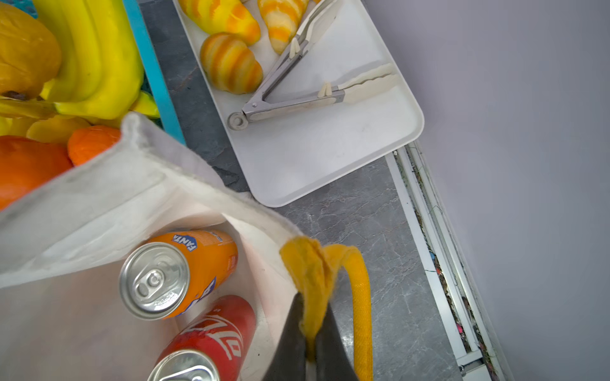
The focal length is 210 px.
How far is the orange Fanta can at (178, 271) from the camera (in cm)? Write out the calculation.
Actual size ≈ 5.2 cm
Opposite edges: (155, 237), (198, 300)
Apparent size = sqrt((198 - 155)^2 + (300 - 237)^2) = 76 px
Depth = focal length * actual size / apparent size = 210 * 5.2 / 76 = 14.4 cm
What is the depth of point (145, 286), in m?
0.136
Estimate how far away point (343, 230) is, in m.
0.294
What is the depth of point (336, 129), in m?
0.313
